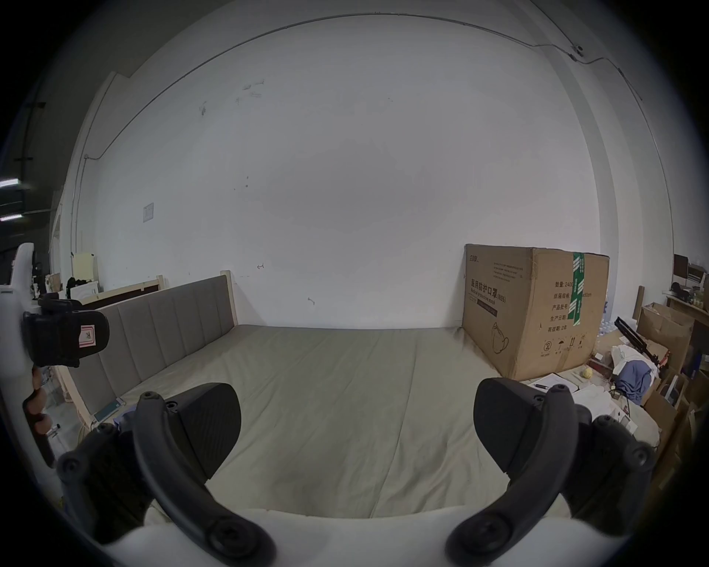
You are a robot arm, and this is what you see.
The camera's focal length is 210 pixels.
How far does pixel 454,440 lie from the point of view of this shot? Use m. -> 0.403 m.
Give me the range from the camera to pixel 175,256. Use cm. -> 134.1 cm.
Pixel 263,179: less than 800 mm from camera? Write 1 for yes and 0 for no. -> 0
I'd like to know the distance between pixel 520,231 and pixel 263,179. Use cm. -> 164.4 cm.
